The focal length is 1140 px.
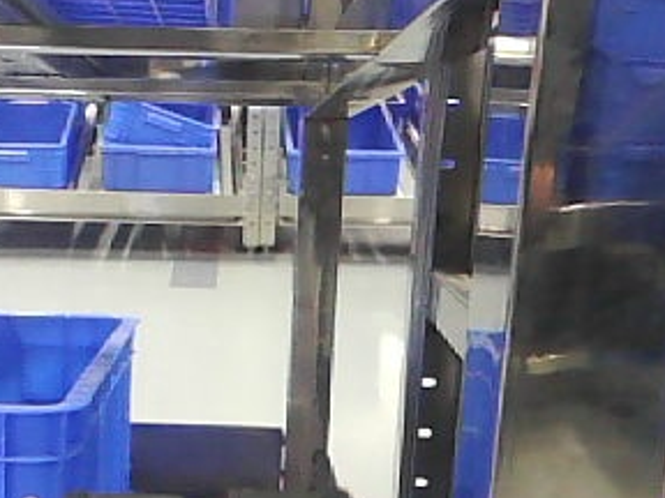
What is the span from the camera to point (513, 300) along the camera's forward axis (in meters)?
0.239

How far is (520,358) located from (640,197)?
41 mm

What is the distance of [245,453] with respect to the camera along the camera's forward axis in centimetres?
103.8

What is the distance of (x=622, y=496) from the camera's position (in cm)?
27.2

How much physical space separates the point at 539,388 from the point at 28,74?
2.100ft

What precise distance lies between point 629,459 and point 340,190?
0.715 meters

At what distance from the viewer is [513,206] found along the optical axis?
24.3cm

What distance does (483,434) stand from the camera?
25.8 centimetres

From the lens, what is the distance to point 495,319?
9.83 inches

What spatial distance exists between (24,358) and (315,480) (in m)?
0.283

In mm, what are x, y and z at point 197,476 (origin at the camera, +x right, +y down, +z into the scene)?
(-122, 207, 1030)

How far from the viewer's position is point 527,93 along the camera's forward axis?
0.243m

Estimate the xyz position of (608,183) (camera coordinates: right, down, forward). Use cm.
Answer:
(5.6, -1.3, 24.2)

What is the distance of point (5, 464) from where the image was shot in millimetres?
608

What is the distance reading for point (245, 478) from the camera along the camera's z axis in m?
1.034

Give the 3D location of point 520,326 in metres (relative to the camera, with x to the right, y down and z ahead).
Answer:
(0.038, 0.016, 0.241)

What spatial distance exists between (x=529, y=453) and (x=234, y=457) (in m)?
0.804
